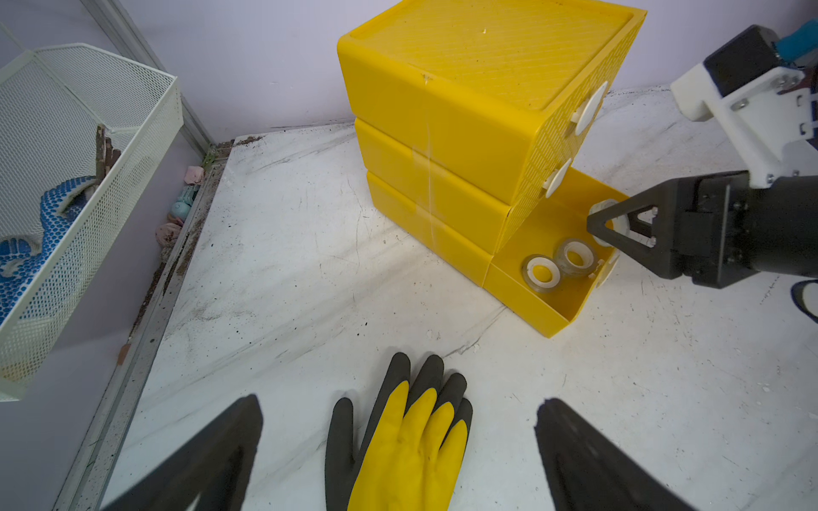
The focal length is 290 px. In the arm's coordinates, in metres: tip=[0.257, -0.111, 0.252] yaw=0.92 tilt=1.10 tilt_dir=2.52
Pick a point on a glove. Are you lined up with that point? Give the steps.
Glove: pixel (411, 451)
Going straight down, the gripper lands at: (418, 454)
Error right in the image ~ -0.007 m
Error up in the image ~ 0.002 m
Image right, in the arm's axes = (cos(yaw), sin(yaw)) = (cos(0.92), sin(0.92)) = (0.606, 0.796)
Image up, in the arm's axes = (-sin(yaw), cos(yaw)) = (-0.796, 0.606)
Move = error right * image right + error up * image up = -0.007 * (0.606, 0.796) + 0.002 * (-0.796, 0.606) = (-0.006, -0.004) m
Goal = tip + move = (0.257, -0.111) + (-0.006, -0.004) = (0.251, -0.115) m
Length of the move = sqrt((-0.006)**2 + (-0.004)**2) = 0.007 m
Lined up (within 0.02 m)? 0.007 < 0.02, so yes
